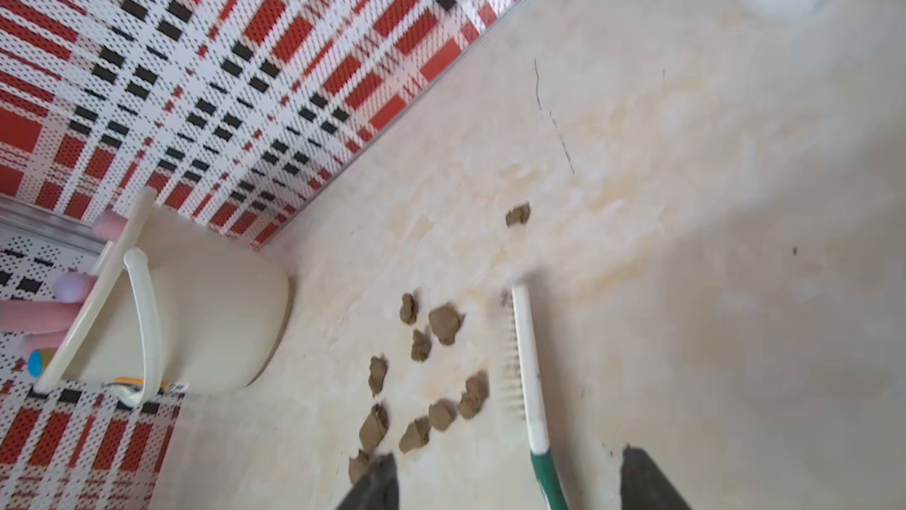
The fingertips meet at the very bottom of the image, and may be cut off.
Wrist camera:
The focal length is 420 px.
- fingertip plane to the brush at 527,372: 0.130 metres
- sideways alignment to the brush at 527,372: Right by 0.012 metres
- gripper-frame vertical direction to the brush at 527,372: Down
